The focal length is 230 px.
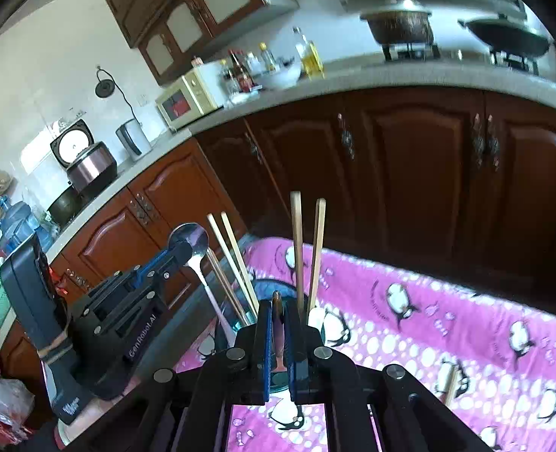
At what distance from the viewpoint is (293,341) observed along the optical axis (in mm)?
80

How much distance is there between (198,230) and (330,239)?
0.886 metres

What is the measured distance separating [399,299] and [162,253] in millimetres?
283

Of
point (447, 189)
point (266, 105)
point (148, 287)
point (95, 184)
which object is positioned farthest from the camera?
point (95, 184)

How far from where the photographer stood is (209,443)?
3.5cm

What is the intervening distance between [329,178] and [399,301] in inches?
23.63

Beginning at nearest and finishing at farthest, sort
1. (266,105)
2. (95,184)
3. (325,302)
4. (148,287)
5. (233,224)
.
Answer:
1. (148,287)
2. (325,302)
3. (266,105)
4. (95,184)
5. (233,224)

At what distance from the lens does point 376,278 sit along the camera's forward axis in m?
0.298

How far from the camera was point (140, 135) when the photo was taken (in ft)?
3.346

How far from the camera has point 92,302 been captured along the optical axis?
5.74 inches

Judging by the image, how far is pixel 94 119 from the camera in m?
1.024

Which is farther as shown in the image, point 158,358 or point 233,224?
point 233,224

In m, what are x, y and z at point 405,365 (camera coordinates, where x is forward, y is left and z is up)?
(0.226, -0.166, -0.173)

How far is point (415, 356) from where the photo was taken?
9.00 inches

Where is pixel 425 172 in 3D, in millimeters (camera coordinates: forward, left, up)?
(562, -420, 162)

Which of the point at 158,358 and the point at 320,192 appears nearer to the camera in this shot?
the point at 320,192

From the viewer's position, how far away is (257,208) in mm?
1205

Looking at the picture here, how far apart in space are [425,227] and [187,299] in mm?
1175

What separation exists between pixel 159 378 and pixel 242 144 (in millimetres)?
959

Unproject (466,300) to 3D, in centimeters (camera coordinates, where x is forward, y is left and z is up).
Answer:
(21.0, -23.6, -8.5)

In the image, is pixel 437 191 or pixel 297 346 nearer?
pixel 297 346

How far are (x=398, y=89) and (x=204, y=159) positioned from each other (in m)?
0.954

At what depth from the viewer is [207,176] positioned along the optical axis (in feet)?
3.824
